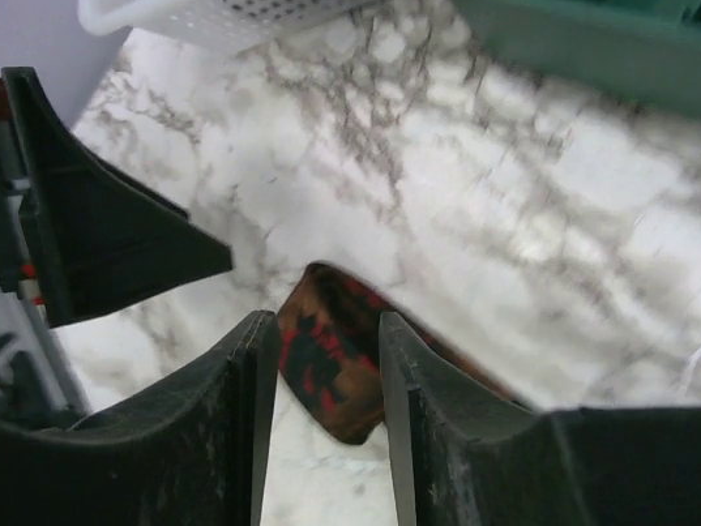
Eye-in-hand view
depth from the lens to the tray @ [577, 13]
7.0 in
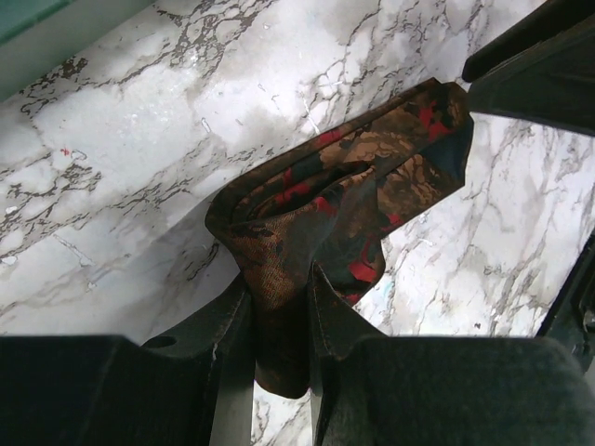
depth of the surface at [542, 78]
6.6 in
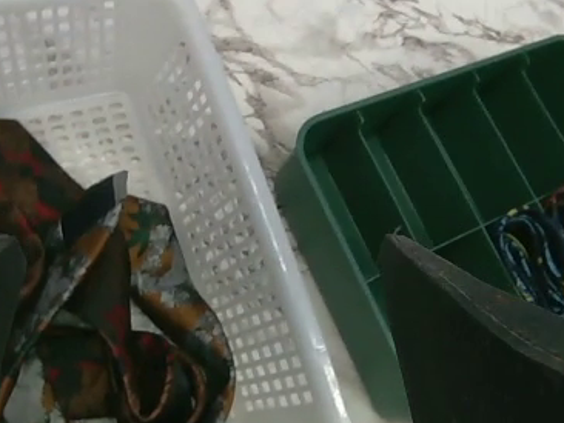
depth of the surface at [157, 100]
17.3 in
